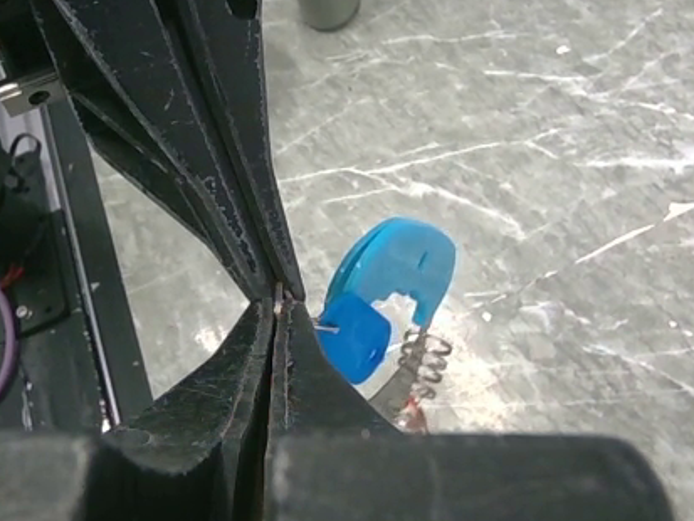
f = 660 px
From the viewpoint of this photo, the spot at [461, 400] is 46.5 centimeters away.
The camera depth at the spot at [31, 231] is 57.1 centimeters.
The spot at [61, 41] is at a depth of 15.2 centimeters.
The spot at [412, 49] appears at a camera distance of 61.7 centimeters.
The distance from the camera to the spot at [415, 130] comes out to 57.4 centimeters.
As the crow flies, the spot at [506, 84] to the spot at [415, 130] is 8.8 centimeters.
